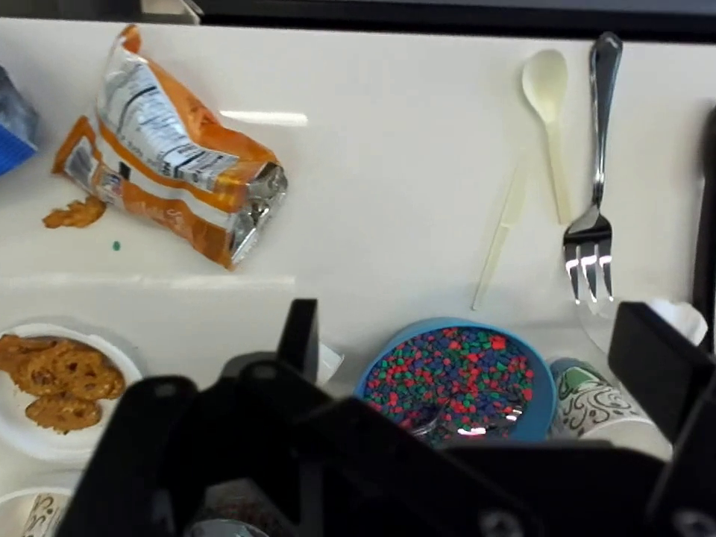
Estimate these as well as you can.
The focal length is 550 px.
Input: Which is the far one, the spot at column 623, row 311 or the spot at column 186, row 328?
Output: The spot at column 186, row 328.
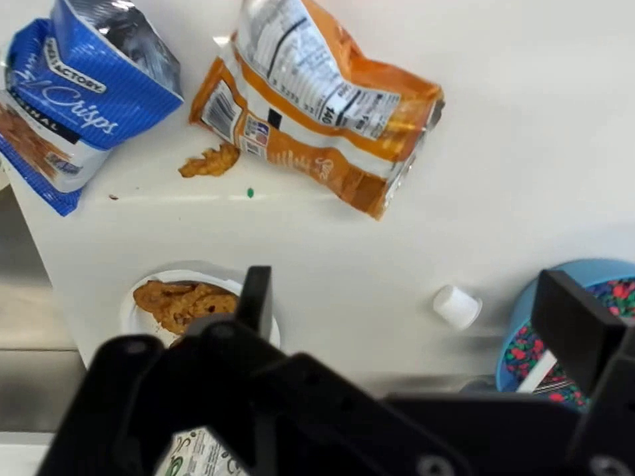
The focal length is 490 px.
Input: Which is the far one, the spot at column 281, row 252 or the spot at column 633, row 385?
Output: The spot at column 281, row 252.
